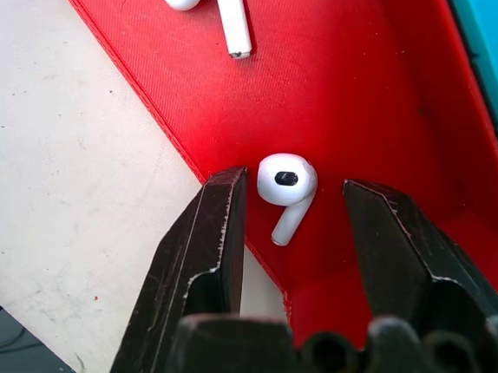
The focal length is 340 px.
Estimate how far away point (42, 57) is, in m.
0.093
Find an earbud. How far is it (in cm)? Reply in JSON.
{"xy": [288, 179], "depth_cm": 9.7}
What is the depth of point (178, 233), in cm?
6.9
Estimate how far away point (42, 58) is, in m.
0.093
